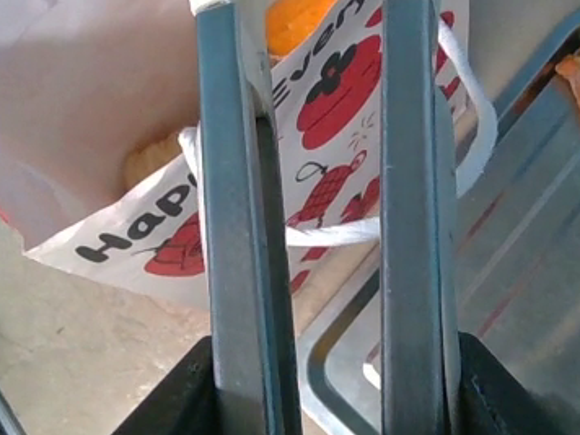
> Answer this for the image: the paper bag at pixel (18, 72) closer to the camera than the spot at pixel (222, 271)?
No.
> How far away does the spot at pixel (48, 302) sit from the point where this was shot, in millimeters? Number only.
492
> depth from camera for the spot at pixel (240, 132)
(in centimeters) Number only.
9.0
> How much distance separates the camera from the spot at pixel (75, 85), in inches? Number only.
12.8
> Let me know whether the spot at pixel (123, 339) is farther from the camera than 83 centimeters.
No.
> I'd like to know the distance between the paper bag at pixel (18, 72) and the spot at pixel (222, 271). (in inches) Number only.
9.6
